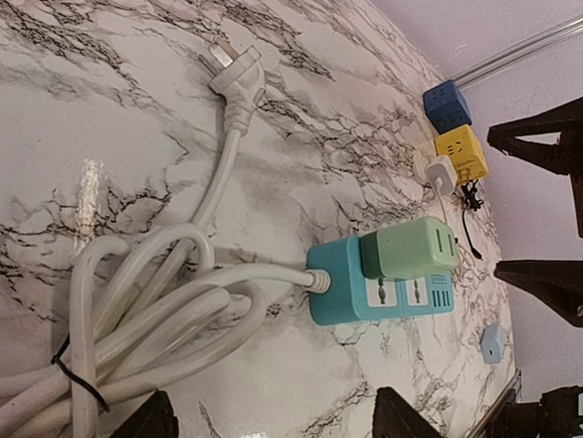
If the photo were read like a map with north at the top, which of the green plug at column 414, row 249 or the yellow cube at column 460, row 144 would be further north? Return JSON. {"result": "the yellow cube"}
Pushing the yellow cube at column 460, row 144 from its left side in the image, would it travel toward the edge or the middle of the photo? Return JSON. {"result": "the edge"}
If you rotated this photo by 180 degrees, would the yellow cube at column 460, row 144 be the higher of the two, compared with the green plug at column 414, row 249? Return JSON. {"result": "no"}
